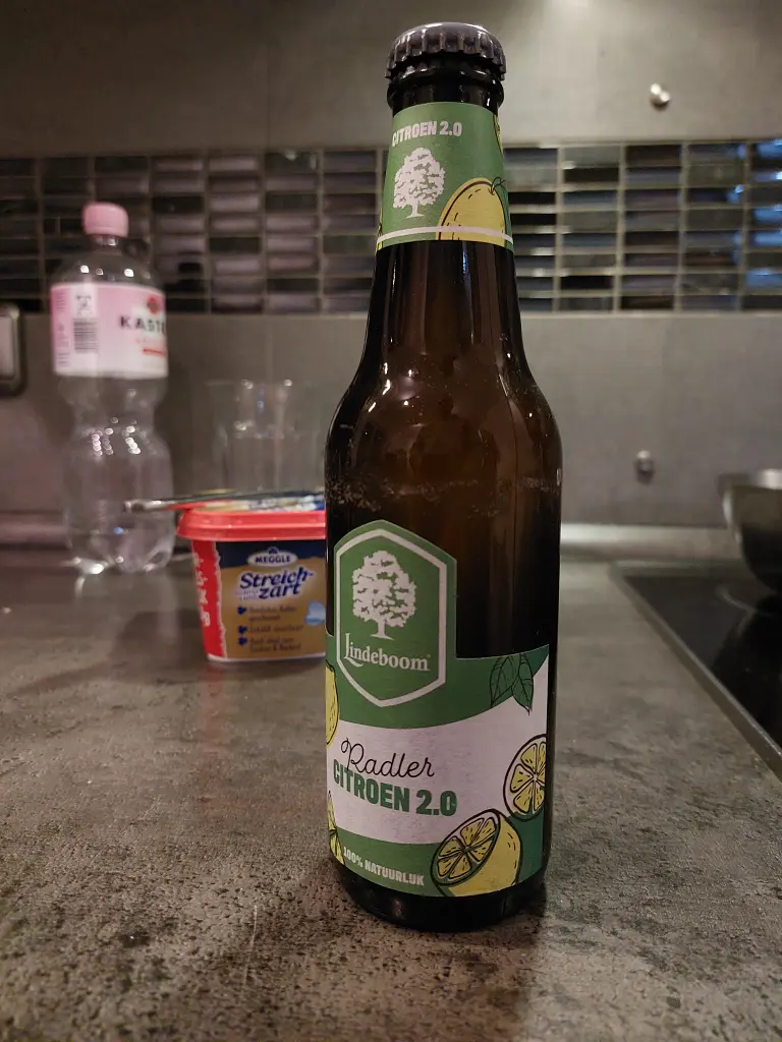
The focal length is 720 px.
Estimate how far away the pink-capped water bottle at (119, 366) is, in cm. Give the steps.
Endpoints: (102, 202), (121, 571)
Real size ≈ 30.0 cm
Size in the image = sqrt((121 - 102)^2 + (571 - 202)^2) = 369 px
Depth = focal length * real size / size in the image = 720 * 30.0 / 369 = 58.5 cm
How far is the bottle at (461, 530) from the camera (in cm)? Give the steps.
Endpoints: (444, 22), (444, 933)
Real size ≈ 23.7 cm
Size in the image = 933 - 22 = 911 px
Depth = focal length * real size / size in the image = 720 * 23.7 / 911 = 18.7 cm
